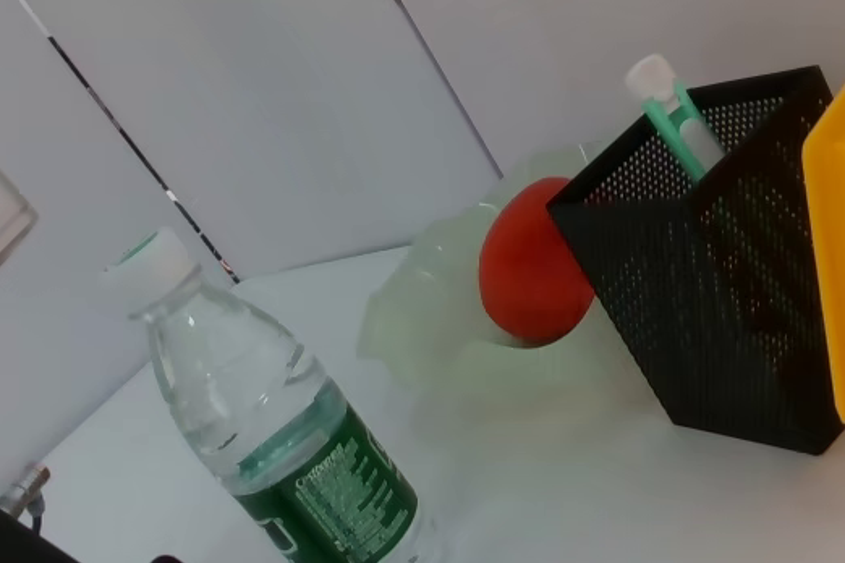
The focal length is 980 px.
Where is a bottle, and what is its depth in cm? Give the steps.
Position in the image: (261, 414)
Edge pixels: (214, 473), (332, 382)
Size in the image = √((332 - 214)² + (473 - 382)²) = 149 px
Actual size ≈ 5.7 cm
Distance = focal length · actual size / size in the image = 980 · 5.7 / 149 = 37.5 cm
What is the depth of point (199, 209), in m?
0.950
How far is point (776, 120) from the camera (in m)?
0.307
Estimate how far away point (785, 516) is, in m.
0.325
